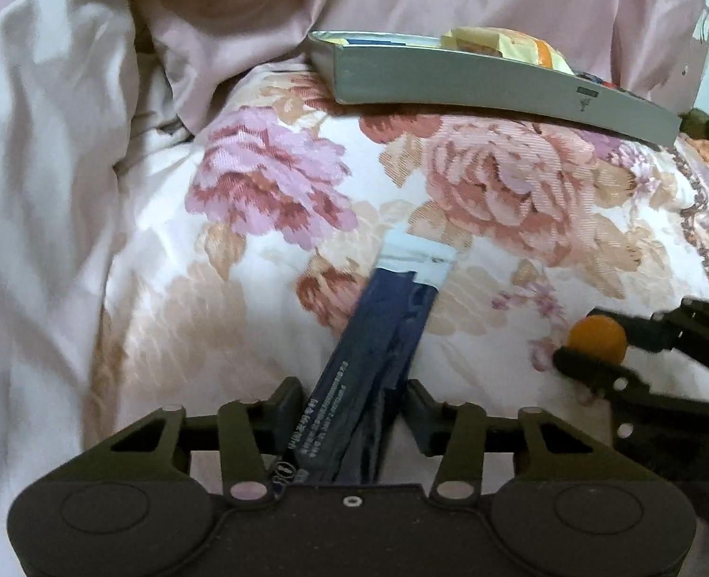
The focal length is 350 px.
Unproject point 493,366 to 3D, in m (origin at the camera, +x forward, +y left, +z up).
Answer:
(0.167, -0.071, -0.039)

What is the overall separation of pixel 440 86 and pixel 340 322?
0.152 m

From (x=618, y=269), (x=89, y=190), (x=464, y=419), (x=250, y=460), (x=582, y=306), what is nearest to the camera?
(x=250, y=460)

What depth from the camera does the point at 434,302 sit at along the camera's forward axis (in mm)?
187

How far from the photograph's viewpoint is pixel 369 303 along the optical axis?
17.7 cm

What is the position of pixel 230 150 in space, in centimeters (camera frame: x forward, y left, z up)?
(19.4, 7.5, 8.5)

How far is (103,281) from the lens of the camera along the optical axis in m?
0.146

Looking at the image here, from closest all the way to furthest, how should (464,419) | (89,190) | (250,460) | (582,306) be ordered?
(250,460), (464,419), (89,190), (582,306)

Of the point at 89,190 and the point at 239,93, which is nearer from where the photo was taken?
the point at 89,190

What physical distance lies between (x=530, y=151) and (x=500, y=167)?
28mm

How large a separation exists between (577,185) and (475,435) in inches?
9.34

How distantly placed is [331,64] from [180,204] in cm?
13.2

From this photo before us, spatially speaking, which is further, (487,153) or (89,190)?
(487,153)

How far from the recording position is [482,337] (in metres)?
0.178

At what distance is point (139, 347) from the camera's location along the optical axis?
16.2 centimetres

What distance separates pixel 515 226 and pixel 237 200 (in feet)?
0.592

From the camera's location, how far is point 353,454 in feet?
0.419

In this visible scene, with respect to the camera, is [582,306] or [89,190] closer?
[89,190]

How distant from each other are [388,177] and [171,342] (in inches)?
6.29

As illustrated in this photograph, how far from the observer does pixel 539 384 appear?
0.161 meters

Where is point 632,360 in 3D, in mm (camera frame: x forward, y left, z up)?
(172, -180, -44)

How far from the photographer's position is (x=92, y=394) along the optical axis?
0.391 feet

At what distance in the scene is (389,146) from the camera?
8.19 inches
